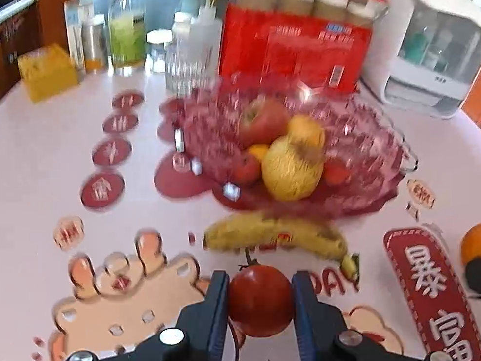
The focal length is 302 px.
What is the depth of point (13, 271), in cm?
23.2
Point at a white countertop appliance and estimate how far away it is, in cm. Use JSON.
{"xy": [429, 45], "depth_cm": 48.4}
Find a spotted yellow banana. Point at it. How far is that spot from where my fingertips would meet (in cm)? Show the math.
Where the fingertips would meet: pixel (254, 283), depth ≈ 13.1 cm
Spotted yellow banana: pixel (276, 236), depth ≈ 28.7 cm
Ahead = object depth - fingertip depth = 28.7 - 13.1 = 15.6 cm
Right of the fingertips ≈ 2.0 cm
Down from the fingertips ≈ -0.5 cm
Straight-line distance = √(ahead² + right² + down²) = √(15.6² + 2.0² + (-0.5)²) = 15.7 cm
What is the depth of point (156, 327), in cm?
23.4
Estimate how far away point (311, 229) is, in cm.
29.0
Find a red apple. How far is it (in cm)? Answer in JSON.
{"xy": [263, 117], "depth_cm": 35.4}
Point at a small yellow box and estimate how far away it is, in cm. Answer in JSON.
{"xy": [48, 71], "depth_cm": 41.2}
